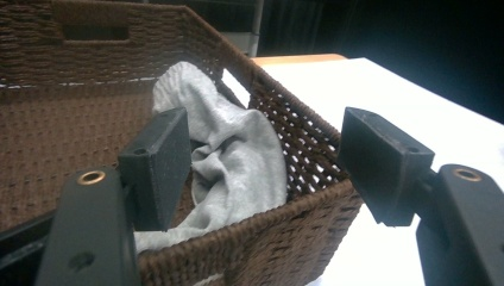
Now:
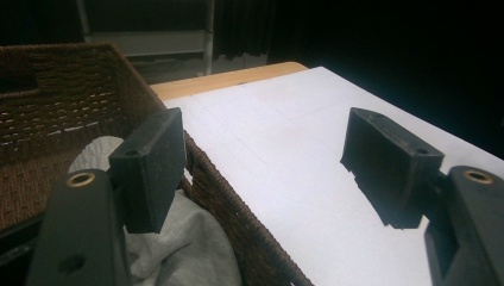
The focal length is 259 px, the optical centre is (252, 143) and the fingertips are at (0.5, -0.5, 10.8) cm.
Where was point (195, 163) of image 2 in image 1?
[255, 78]
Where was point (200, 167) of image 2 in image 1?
[259, 80]
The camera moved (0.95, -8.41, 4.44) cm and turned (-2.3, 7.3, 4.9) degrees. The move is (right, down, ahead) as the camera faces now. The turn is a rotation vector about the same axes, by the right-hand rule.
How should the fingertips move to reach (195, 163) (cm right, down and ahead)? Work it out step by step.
Same point in image 1: (255, 78)
Lens distortion: small
Without the rotation = (255, 78) rotated by (2.3, -7.3, -4.9) degrees = (216, 68)
Disparity in y = 68 − 163 = -95 px
Pixels from centre = 68 − 143 = -75 px
Depth = (focal length × move down − pixels from centre × move ahead) ÷ disparity = (259 × (-8.41) − (-75) × 4.44) ÷ (-95) = (-2178.19 − (-333)) ÷ (-95) = -1845.19 ÷ (-95) = 19.4 cm
Right of the camera = (x − centre x) × depth ÷ focal length = (195 − 252) × 19.4 ÷ 259 = -4.3 cm
Down from the camera = (y − centre y) × depth ÷ focal length = (163 − 143) × 19.4 ÷ 259 = 1.5 cm
Offset = (right, down, depth) − fingertips = (-4.3, 1.5, 19.4) − (0.5, -0.5, 10.8) = (-4.8, 2.0, 8.6) cm
If I closed now, would that point be between the fingertips? no
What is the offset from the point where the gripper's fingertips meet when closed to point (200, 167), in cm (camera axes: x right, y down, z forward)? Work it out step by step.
Same point in image 1: (259, 80)
Lens distortion: small
Without the rotation = (259, 80) rotated by (2.3, -7.3, -4.9) degrees = (220, 70)
Disparity in y = 70 − 167 = -97 px
Pixels from centre = 70 − 143 = -73 px
Depth = (focal length × move down − pixels from centre × move ahead) ÷ disparity = (259 × (-8.41) − (-73) × 4.44) ÷ (-97) = (-2178.19 − (-324.12)) ÷ (-97) = -1854.07 ÷ (-97) = 19.1 cm
Right of the camera = (x − centre x) × depth ÷ focal length = (200 − 252) × 19.1 ÷ 259 = -3.8 cm
Down from the camera = (y − centre y) × depth ÷ focal length = (167 − 143) × 19.1 ÷ 259 = 1.8 cm
Offset = (right, down, depth) − fingertips = (-3.8, 1.8, 19.1) − (0.5, -0.5, 10.8) = (-4.3, 2.3, 8.3) cm
If I closed now, would that point be between the fingertips? no
